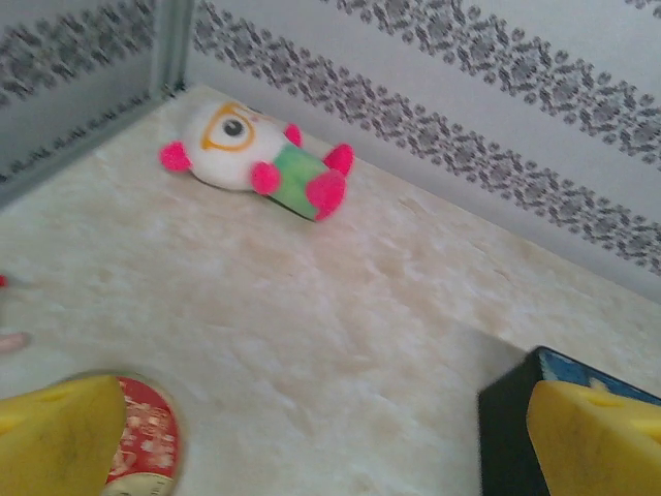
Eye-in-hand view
Guess how far the surface at [416, 331] is from the lens. Roughly is fine.

42 cm.

Distance from camera: which is greater, the surface at [82, 402] or the surface at [567, 205]?

I think the surface at [567, 205].

Could you estimate how far the surface at [324, 36] is from the camera? Roughly is fine.

Estimated at 55 cm.

distance camera the surface at [305, 136]
Roughly is fine.

61 cm or so.

If you measured straight from the surface at [372, 145] to the surface at [324, 36] with a ruler, what would you get? Roughly is fine.

That's roughly 17 cm.

What's the camera depth reading for the surface at [90, 171]? Roughly is fine.

Estimated at 42 cm.

What is the Euclidean distance between the surface at [305, 136] and the surface at [90, 171]? Roughly is fine.

I'd say 30 cm.

